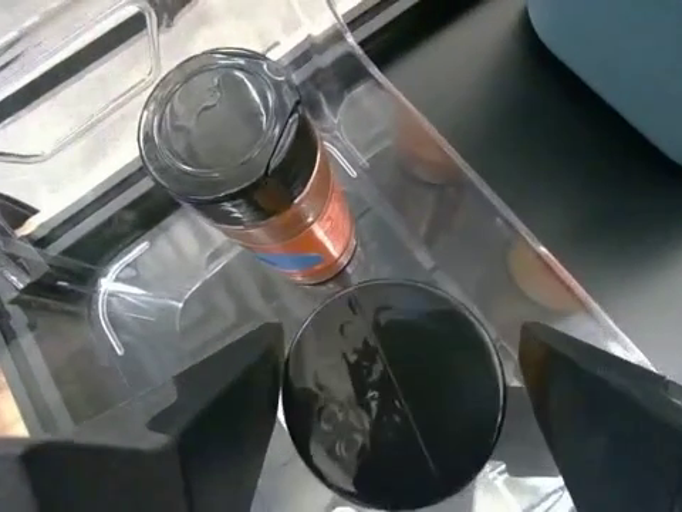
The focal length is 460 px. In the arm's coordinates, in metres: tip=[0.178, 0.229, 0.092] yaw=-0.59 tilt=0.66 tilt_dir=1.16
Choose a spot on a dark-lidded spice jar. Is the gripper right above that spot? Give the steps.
Dark-lidded spice jar: pixel (394, 391)
Going straight down, the gripper lands at: (404, 340)
Gap right in the picture ≈ -0.001 m
Gap up in the picture ≈ -0.013 m
Picture right, in the arm's axes = (cos(yaw), sin(yaw)) = (cos(-0.59), sin(-0.59)) = (0.831, -0.556)
Picture up, in the arm's axes = (-sin(yaw), cos(yaw)) = (0.556, 0.831)
Move = gap right · picture right + gap up · picture up = -0.001 · (0.831, -0.556) + (-0.013) · (0.556, 0.831) = (-0.008, -0.010) m
Goal = tip + move = (0.178, 0.229) + (-0.008, -0.010) = (0.170, 0.219) m
Length of the move = √((-0.008)² + (-0.010)²) = 0.013 m
Lined up (within 0.02 m)? 0.013 < 0.02, so yes
